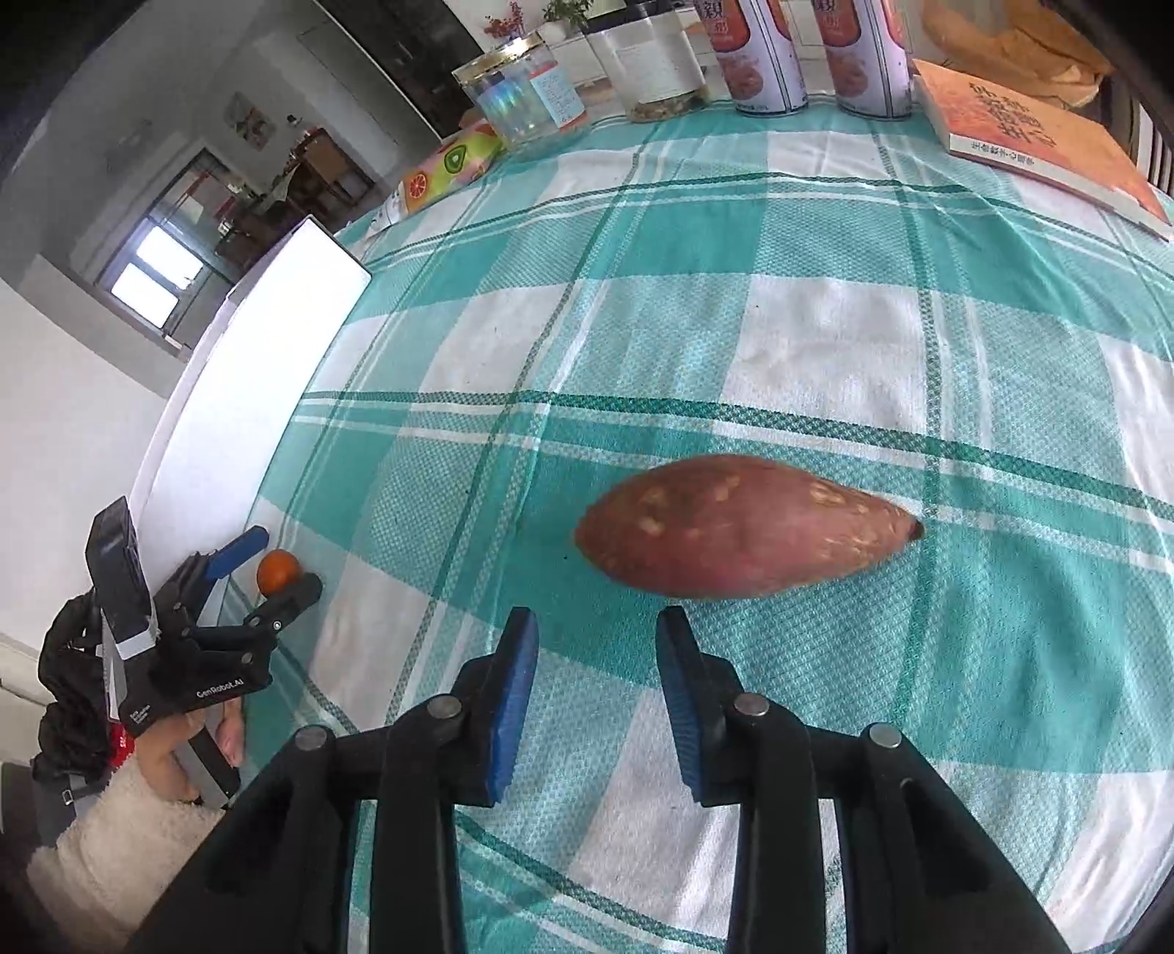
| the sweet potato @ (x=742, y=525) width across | 3.6 cm |
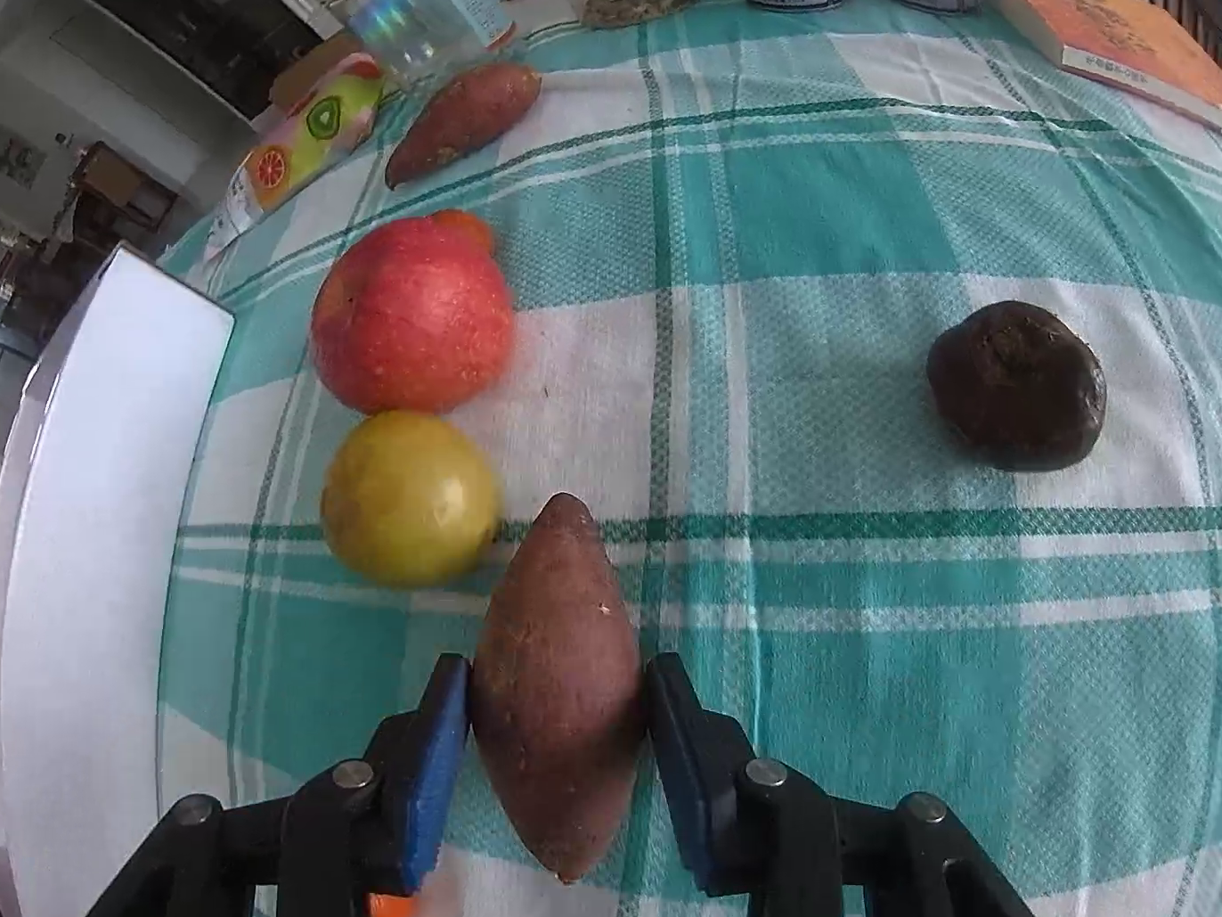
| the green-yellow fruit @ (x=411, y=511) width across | 4.8 cm |
